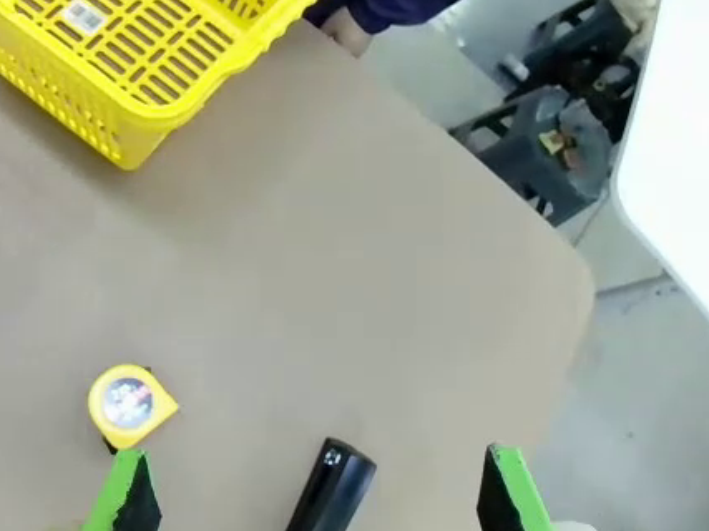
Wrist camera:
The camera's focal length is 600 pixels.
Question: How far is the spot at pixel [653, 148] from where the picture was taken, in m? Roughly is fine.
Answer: Approx. 0.82 m.

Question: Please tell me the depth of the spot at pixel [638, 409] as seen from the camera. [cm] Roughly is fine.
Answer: Approx. 195 cm.

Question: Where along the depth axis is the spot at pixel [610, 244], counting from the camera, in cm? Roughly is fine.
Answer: Approx. 203 cm.

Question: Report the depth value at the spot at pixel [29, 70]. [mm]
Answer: Approx. 380 mm.

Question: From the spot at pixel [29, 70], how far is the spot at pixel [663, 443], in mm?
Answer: Approx. 2257 mm.

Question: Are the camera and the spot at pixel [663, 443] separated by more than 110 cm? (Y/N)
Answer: Y.

